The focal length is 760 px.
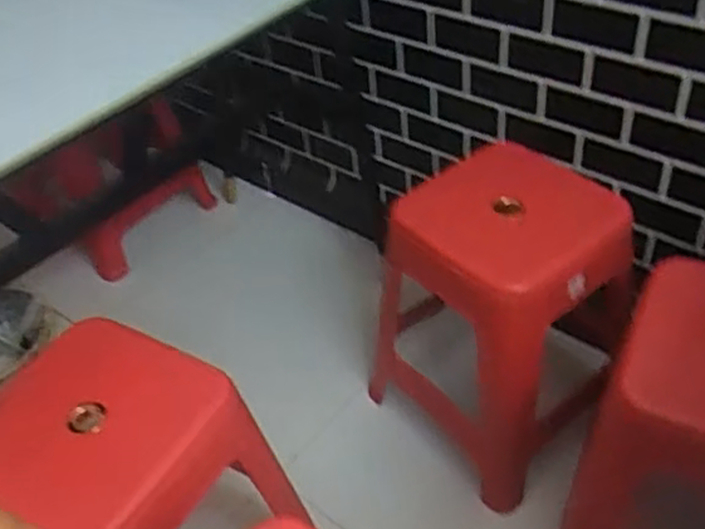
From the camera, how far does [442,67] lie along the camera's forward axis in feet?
4.737

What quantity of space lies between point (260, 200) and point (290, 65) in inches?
17.60

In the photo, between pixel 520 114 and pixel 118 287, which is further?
pixel 118 287

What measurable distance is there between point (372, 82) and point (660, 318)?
0.846 m

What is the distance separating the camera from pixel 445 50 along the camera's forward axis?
1426mm

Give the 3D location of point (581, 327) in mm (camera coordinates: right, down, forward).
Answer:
(438, 120, 1449)

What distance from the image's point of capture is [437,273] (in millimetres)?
1207

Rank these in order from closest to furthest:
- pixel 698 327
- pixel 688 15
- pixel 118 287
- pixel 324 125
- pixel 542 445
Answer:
pixel 698 327 → pixel 688 15 → pixel 542 445 → pixel 324 125 → pixel 118 287

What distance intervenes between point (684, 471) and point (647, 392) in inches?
4.52

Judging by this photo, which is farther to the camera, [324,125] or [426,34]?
[324,125]

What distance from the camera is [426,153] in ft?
5.160

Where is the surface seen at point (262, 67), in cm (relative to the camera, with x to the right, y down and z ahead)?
(-20.6, -44.9, 172.1)

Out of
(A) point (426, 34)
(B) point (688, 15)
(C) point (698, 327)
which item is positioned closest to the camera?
(C) point (698, 327)

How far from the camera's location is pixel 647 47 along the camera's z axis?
1.106 metres

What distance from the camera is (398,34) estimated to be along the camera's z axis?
1.456m

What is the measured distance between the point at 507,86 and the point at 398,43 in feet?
0.753

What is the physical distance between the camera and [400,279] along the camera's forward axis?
1.268 meters

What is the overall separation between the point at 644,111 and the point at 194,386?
2.589 ft

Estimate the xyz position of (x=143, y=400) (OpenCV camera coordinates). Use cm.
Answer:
(-28.3, 18.4, 102.8)

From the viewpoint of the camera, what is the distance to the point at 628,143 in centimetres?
119.6

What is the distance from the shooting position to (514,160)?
4.343 feet

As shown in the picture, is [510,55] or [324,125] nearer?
[510,55]

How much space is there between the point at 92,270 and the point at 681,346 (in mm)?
1392
